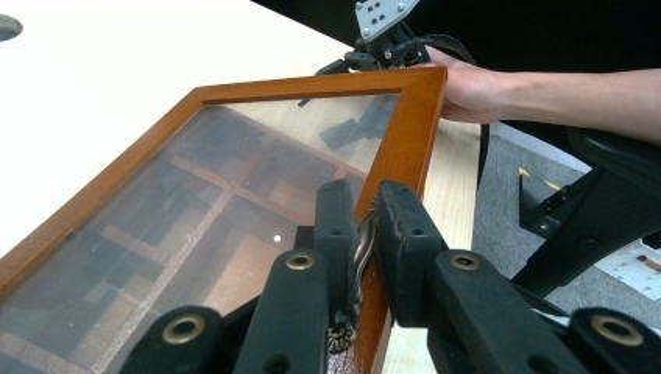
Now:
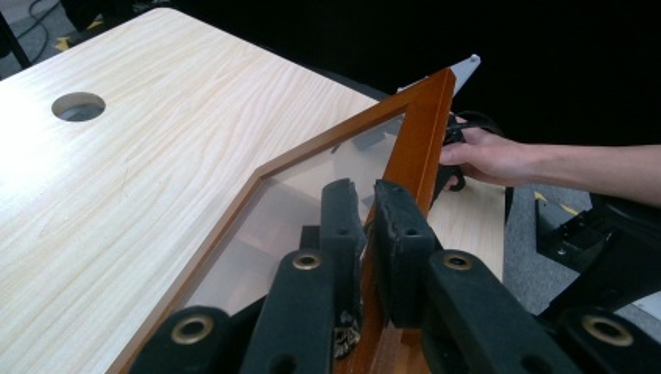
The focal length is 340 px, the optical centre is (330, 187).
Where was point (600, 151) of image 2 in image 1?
[581, 77]
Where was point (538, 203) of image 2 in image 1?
[522, 178]
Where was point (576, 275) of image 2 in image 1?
hidden
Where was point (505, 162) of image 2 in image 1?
[476, 89]
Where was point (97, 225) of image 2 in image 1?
out of view
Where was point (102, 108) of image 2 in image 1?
[15, 31]
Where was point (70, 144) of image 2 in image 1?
out of view
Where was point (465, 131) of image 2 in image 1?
[433, 57]
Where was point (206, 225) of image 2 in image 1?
hidden
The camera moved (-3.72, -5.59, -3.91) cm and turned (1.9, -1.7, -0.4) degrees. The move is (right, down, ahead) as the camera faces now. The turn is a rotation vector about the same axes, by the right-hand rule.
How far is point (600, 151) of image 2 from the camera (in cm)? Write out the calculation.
Same point in image 1: (581, 77)
Lens distortion: small
Corrected for the turn = (581, 77) rotated by (-1.9, 1.7, 0.4) degrees = (595, 89)
Parallax in y = 89 - 151 = -62 px
Pixels from centre = 89 - 187 = -98 px
Depth = (focal length · move down - pixels from centre · move ahead) / parallax = (340 · (-5.59) - (-98) · (-3.91)) / (-62) = (-1900.6 - 383.18) / (-62) = -2283.78 / (-62) = 36.8 cm
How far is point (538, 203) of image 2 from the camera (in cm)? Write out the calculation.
Same point in image 1: (522, 178)
Lens distortion: small
Corrected for the turn = (522, 178) rotated by (-1.9, 1.7, 0.4) degrees = (536, 191)
Parallax in y = 191 - 203 = -12 px
Pixels from centre = 191 - 187 = 4 px
Depth = (focal length · move down - pixels from centre · move ahead) / parallax = (340 · (-5.59) - 4 · (-3.91)) / (-12) = (-1900.6 - (-15.64)) / (-12) = -1884.96 / (-12) = 157.1 cm
